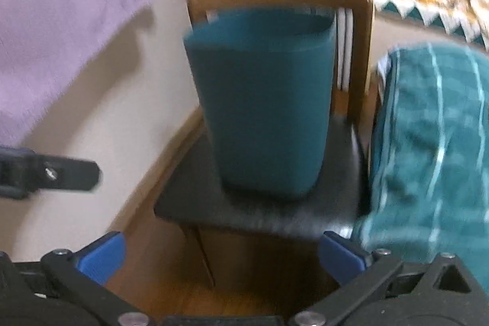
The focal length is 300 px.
<question>Width across the teal trash bin, please.</question>
<answer>Approx. 0.200 meters.</answer>
